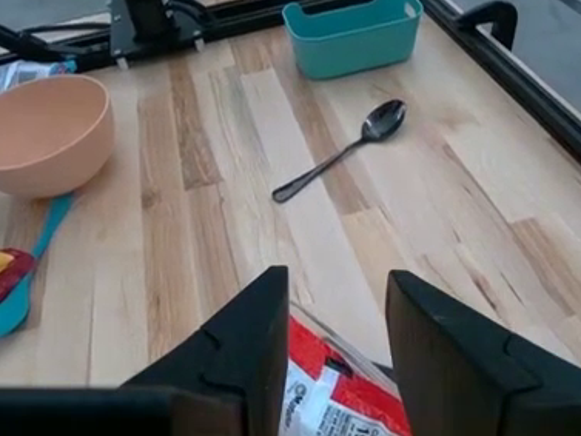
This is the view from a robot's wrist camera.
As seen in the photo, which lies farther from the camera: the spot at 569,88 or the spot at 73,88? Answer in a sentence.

The spot at 569,88 lies farther out.

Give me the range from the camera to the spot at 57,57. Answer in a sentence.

I'd say 651 millimetres.

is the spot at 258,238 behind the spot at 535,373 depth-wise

Yes

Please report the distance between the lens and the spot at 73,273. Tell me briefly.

About 439 millimetres from the camera.

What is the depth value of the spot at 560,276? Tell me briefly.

Somewhere near 378 millimetres.

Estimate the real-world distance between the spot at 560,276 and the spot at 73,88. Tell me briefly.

~495 millimetres

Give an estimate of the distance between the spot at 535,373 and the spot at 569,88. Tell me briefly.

Approximately 2173 millimetres.

